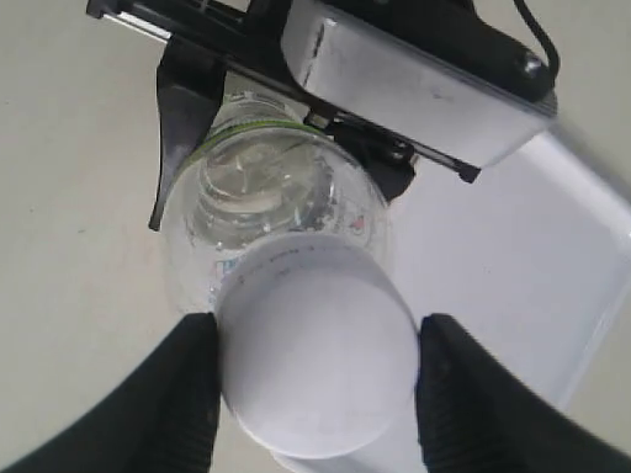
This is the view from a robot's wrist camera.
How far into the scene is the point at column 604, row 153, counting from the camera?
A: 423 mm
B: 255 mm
A: 423 mm
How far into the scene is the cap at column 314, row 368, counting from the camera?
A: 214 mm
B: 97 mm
B: 97 mm
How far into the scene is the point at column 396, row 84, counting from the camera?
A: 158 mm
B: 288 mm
A: 158 mm
